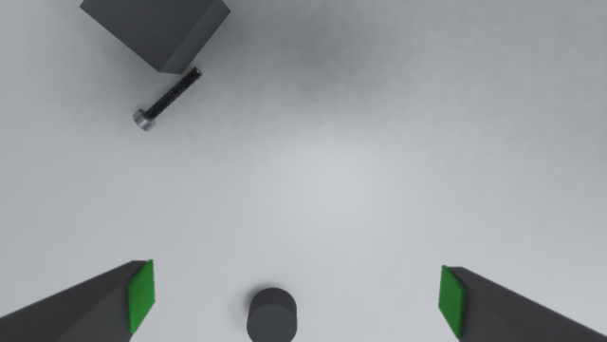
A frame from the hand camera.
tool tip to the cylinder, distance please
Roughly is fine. 0.19 m
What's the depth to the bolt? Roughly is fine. 0.31 m
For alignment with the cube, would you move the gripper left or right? Left
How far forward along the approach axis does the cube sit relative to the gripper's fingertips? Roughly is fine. 0.13 m
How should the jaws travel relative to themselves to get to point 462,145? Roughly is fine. Right 0.12 m / up 0.01 m / forward 0.19 m
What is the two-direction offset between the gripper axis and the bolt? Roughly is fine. Left 0.09 m / up 0.05 m
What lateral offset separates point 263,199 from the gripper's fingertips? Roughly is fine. Left 0.03 m
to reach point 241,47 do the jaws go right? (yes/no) No
